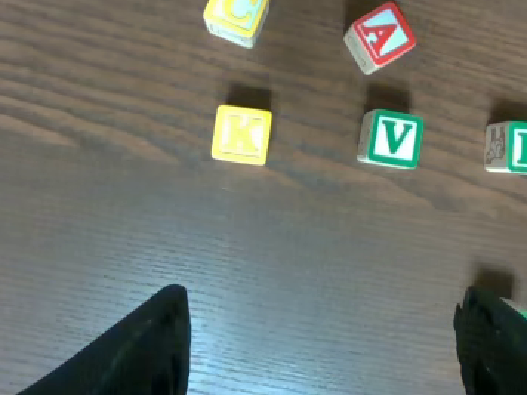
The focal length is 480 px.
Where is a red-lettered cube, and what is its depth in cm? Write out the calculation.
Location: (381, 40)
Endpoints: (365, 15), (392, 61)
Apparent size = √((392 - 365)² + (61 - 15)²) = 53 px
True size ≈ 3.0 cm
Depth = focal length · true size / apparent size = 480 · 3.0 / 53 = 27.2 cm
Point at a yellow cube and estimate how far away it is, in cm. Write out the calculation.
Location: (243, 123)
Endpoints: (215, 131), (268, 139)
Apparent size = √((268 - 215)² + (139 - 131)²) = 54 px
True size ≈ 2.9 cm
Depth = focal length · true size / apparent size = 480 · 2.9 / 54 = 25.8 cm
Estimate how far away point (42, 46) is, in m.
0.282
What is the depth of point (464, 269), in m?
0.309
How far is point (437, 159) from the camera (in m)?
0.310
